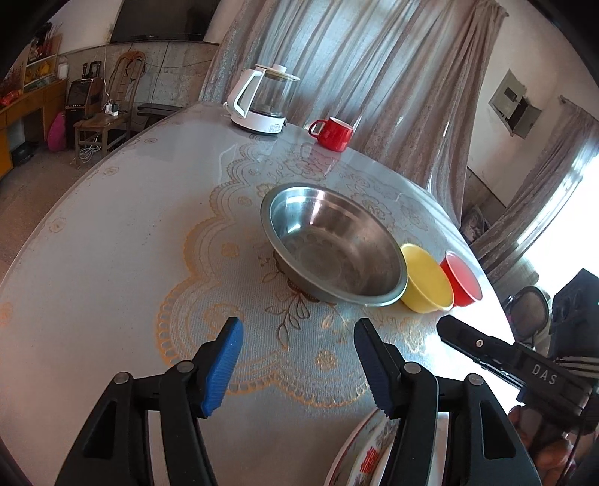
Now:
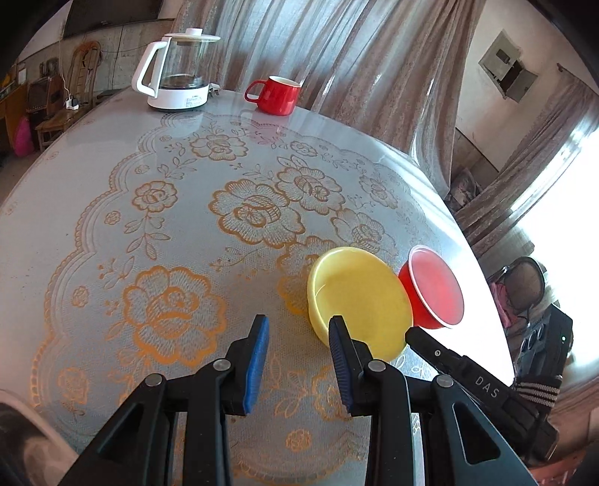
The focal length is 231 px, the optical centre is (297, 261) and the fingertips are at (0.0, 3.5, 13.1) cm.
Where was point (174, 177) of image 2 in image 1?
[283, 184]
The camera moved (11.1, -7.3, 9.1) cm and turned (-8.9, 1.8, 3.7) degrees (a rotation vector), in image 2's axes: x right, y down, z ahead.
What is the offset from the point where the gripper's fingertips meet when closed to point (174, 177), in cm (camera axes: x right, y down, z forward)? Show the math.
In image 1: (283, 184)
Lens distortion: too large to triangulate
Depth by eye ~ 24.5 cm
Right of the camera ~ -15.4 cm
Down from the camera ~ -10.5 cm
Offset = (right, down, depth) - fingertips = (-15.4, -10.5, 24.5) - (0.0, 3.5, 13.1) = (-15.4, -14.0, 11.4) cm
Would the fingertips close on that exact spot? no
